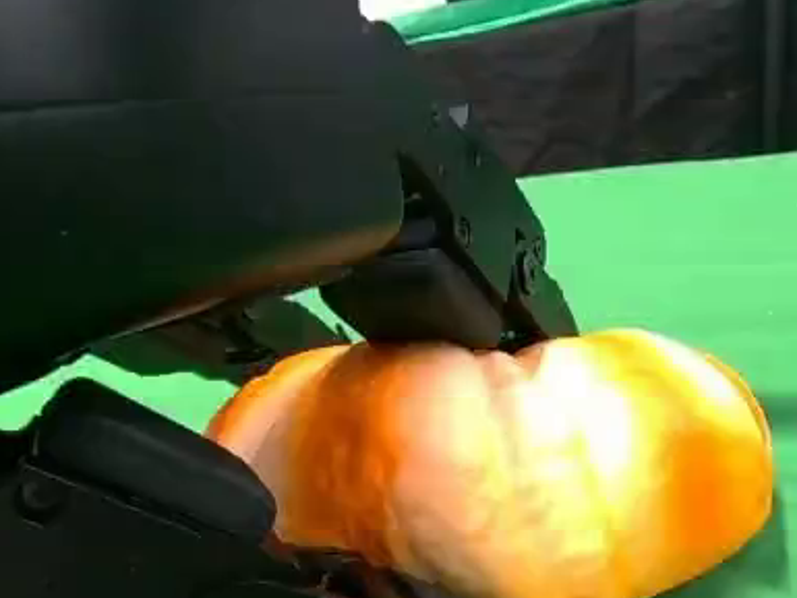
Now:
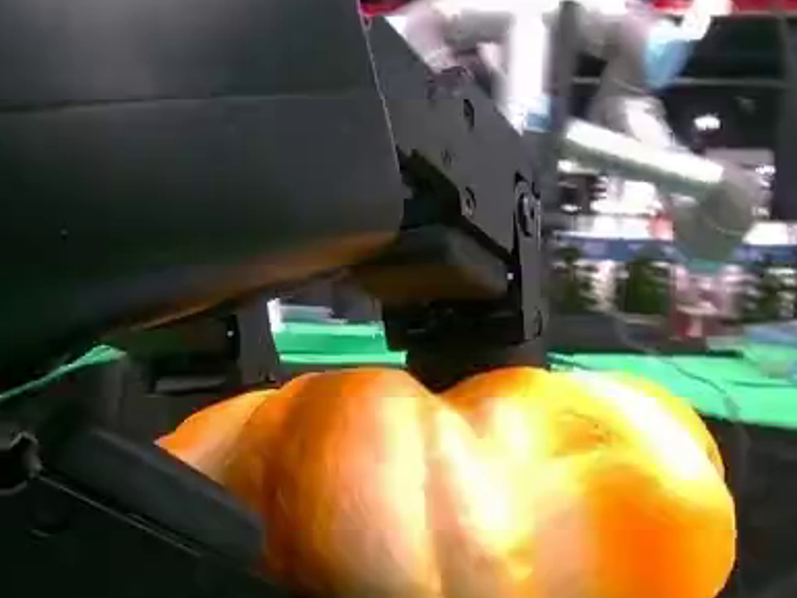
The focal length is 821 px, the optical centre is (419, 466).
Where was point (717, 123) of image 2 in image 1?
out of view
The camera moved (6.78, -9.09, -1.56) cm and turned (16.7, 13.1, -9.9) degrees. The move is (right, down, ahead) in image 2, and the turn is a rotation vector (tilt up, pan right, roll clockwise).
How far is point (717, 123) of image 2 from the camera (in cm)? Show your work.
Same point in image 1: out of view, so can't triangulate
Depth ≈ 313.6 cm
